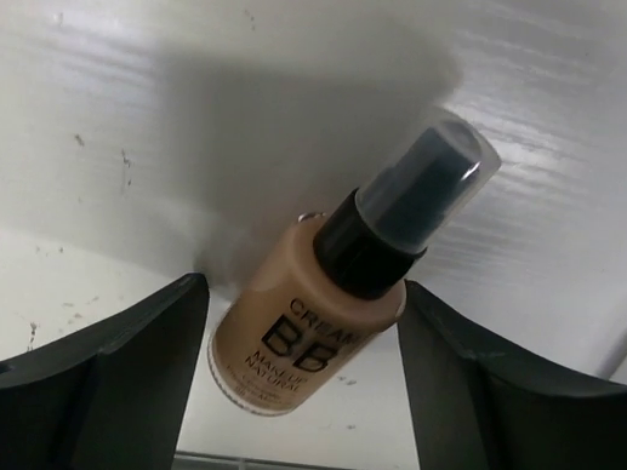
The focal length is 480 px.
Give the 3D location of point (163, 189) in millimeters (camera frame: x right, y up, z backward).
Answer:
(-40, 12, -128)

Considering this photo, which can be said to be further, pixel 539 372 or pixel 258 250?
pixel 258 250

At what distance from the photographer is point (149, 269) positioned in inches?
5.83

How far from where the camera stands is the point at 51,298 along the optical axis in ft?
0.518

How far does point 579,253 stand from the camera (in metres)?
0.144

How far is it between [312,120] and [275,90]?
0.037 feet

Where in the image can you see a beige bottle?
(294, 340)

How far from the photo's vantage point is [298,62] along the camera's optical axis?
105 mm

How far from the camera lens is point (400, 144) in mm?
118

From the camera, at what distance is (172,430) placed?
12.0 centimetres

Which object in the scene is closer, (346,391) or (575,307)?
(575,307)

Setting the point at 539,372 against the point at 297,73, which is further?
the point at 297,73

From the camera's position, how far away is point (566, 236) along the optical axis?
13.9 centimetres

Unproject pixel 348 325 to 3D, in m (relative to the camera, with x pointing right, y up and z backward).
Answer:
(0.008, -0.021, -0.110)

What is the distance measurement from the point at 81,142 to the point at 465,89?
94 mm

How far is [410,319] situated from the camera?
127 mm

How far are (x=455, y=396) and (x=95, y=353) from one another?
2.57 inches

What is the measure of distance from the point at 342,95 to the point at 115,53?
0.167 ft
